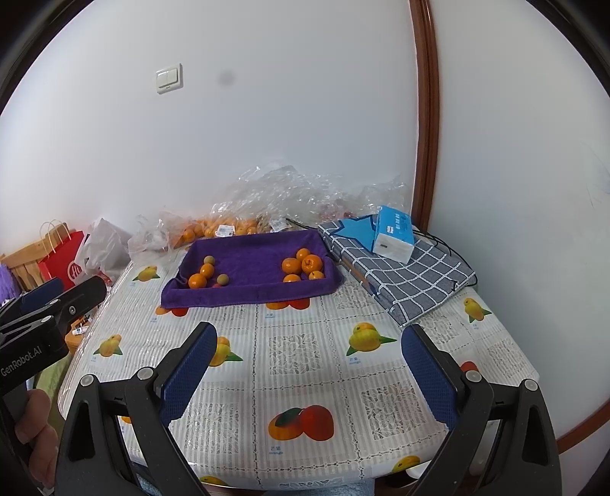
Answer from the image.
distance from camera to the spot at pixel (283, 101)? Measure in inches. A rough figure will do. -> 22 inches or so.
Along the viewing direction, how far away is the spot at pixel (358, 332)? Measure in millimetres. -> Looks like 371 millimetres.
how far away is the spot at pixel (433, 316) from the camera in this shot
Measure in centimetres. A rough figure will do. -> I'd say 39 centimetres.
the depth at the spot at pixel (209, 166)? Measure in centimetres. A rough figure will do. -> Roughly 64 centimetres.
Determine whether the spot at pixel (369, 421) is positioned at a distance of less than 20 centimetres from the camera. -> No.
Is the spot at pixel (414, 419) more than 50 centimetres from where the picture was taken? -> No.
